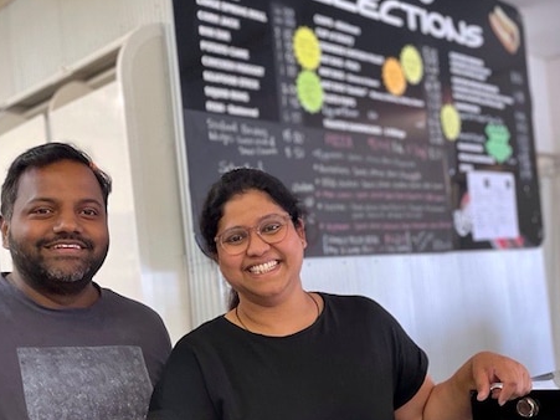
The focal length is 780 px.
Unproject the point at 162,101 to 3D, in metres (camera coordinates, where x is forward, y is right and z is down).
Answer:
(2.10, -0.32, -0.29)

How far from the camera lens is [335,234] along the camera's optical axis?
2.45 meters

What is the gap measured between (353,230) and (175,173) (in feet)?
2.26

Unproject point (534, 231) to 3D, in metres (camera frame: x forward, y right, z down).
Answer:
(3.41, 1.08, 0.10)

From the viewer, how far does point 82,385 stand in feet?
4.18

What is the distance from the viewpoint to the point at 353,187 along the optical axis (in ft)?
8.42

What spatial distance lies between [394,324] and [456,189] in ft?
5.54

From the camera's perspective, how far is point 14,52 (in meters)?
2.74

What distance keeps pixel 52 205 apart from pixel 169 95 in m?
0.84

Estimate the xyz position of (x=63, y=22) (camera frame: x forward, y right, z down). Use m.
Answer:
(2.51, -0.70, -0.60)

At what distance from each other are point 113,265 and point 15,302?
0.72m

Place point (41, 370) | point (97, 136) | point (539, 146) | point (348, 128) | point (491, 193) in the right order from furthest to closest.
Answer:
point (539, 146) > point (491, 193) > point (348, 128) > point (97, 136) > point (41, 370)

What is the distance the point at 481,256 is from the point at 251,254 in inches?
75.2

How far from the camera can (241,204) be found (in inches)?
53.9

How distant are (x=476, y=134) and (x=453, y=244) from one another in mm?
525

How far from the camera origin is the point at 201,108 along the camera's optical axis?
2123 millimetres

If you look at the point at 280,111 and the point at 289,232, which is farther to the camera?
the point at 280,111

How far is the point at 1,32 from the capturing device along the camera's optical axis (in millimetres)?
2819

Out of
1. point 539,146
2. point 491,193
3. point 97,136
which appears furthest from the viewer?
point 539,146

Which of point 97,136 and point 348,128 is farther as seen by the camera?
point 348,128

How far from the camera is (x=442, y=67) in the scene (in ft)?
10.1

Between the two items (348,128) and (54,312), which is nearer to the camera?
(54,312)

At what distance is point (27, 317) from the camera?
1.31m
